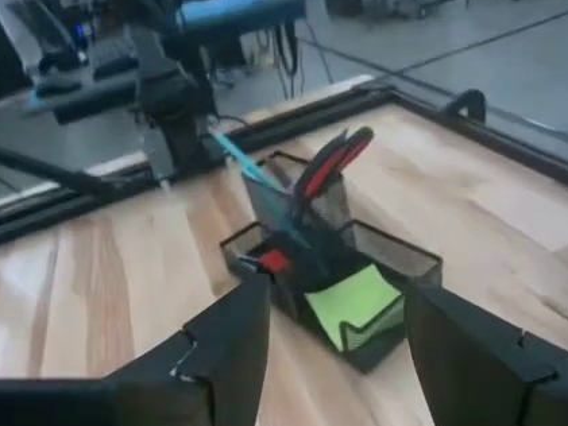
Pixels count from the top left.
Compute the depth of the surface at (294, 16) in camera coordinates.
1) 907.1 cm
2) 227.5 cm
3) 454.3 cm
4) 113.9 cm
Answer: 4) 113.9 cm
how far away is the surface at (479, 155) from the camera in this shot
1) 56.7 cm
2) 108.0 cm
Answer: 1) 56.7 cm
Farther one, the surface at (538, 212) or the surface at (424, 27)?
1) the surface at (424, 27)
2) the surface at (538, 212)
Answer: 1) the surface at (424, 27)
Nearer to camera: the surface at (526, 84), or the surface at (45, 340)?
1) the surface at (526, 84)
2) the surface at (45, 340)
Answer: 2) the surface at (45, 340)
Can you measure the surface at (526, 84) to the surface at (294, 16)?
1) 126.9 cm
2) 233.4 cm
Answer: 2) 233.4 cm
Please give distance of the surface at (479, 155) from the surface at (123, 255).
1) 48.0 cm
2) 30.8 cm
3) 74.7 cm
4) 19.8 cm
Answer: 1) 48.0 cm
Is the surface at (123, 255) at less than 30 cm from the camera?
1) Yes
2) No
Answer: 2) No
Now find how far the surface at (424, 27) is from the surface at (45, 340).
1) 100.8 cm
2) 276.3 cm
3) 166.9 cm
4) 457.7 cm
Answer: 4) 457.7 cm
